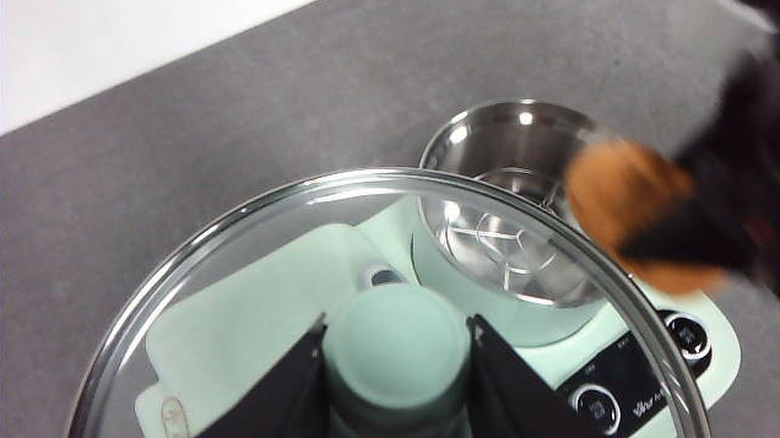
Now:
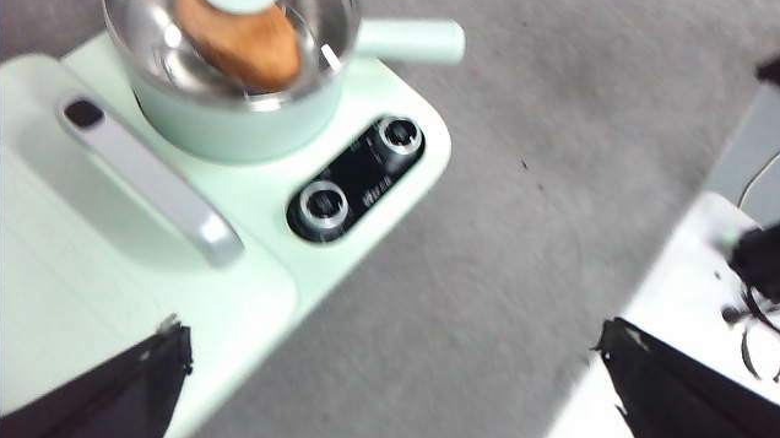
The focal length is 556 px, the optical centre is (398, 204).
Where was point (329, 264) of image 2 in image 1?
out of view
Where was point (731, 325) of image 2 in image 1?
out of view
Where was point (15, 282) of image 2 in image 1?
out of view
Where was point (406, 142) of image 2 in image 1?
[690, 347]
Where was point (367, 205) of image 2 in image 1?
[639, 417]
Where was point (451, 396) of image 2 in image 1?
out of view
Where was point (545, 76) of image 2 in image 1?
out of view
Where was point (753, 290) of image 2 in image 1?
out of view
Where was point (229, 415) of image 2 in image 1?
out of view
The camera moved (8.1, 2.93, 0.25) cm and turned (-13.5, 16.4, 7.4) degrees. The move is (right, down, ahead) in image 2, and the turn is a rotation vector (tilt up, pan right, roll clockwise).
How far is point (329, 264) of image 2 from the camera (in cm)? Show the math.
Same point in image 1: out of view, so can't triangulate
Depth by eye ≈ 39.7 cm
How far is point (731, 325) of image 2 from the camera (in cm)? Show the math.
Same point in image 1: out of view, so can't triangulate
Depth by eye ≈ 50.9 cm
